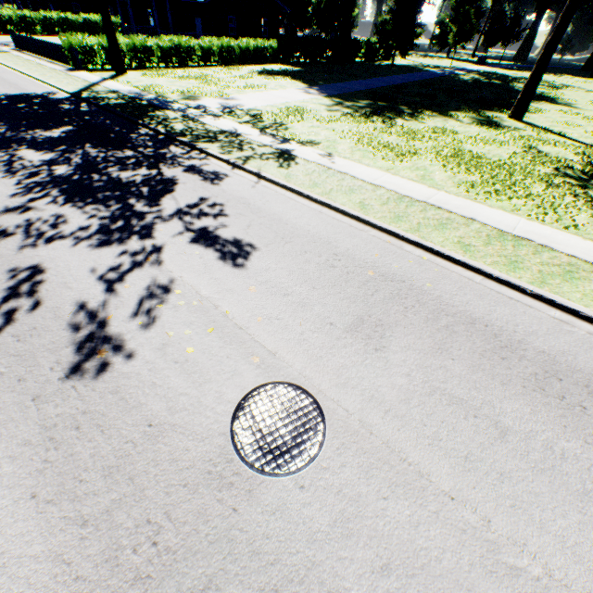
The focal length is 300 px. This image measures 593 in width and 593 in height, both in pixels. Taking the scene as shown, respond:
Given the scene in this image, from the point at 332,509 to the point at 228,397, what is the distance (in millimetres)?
1707

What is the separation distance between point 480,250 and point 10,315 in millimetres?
8822

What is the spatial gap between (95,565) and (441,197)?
9925mm

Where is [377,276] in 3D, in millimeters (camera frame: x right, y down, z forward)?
(1599, -393, 5848)

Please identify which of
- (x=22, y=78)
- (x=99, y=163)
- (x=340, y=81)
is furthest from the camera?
(x=340, y=81)

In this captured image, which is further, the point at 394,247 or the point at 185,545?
the point at 394,247

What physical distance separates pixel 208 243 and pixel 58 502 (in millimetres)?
4675

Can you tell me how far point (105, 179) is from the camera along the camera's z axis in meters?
8.34

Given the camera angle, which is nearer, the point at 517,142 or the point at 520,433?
the point at 520,433

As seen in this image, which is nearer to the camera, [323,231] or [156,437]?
[156,437]

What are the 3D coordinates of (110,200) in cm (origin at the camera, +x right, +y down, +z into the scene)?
(-466, -241, 744)

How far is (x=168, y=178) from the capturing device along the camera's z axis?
8.66 metres

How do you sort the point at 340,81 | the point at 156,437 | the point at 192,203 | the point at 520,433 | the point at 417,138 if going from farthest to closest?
the point at 340,81, the point at 417,138, the point at 192,203, the point at 520,433, the point at 156,437

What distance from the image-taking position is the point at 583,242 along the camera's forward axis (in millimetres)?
7160

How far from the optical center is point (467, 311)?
17.3 feet

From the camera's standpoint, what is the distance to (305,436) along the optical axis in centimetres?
350

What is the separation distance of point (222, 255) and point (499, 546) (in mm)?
5715

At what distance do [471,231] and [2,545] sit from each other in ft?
29.8

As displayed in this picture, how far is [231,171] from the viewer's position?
934 centimetres

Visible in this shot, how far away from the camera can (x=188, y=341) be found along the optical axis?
4406 millimetres

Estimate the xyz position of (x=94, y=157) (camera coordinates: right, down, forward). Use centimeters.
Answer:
(-645, -441, 945)

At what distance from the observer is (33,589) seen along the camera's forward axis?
247 cm

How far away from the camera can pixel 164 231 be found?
657 centimetres
